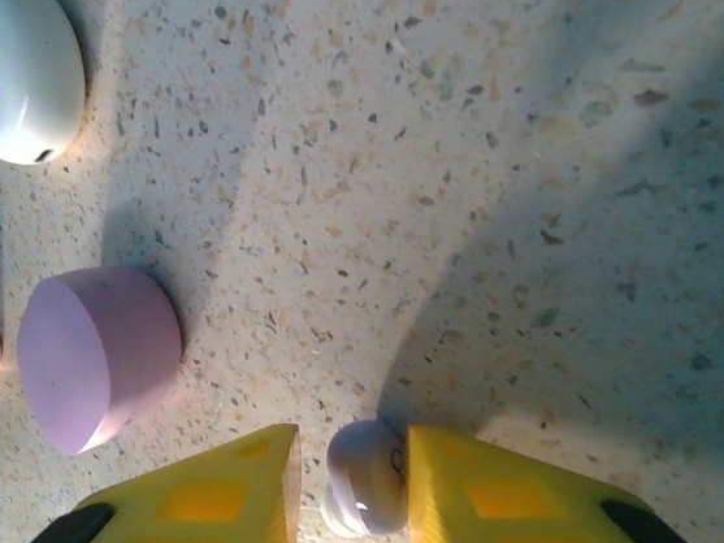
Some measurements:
Distance of the spot at (40, 392) relative to the spot at (610, 37), in millimetres? Roughly is fine. 154 millimetres.
camera to the spot at (104, 324) distance pls
Measure in millimetres. Roughly is fine. 116 millimetres.
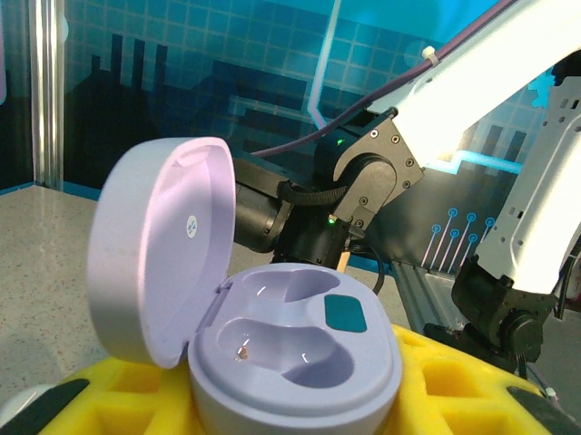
Distance of the spot at (477, 369) relative to the spot at (264, 226), in millimetres? Roughly is fine. 212 millimetres.
camera to the spot at (477, 369) distance pls
Measure in millimetres. Roughly is fine. 66 millimetres.
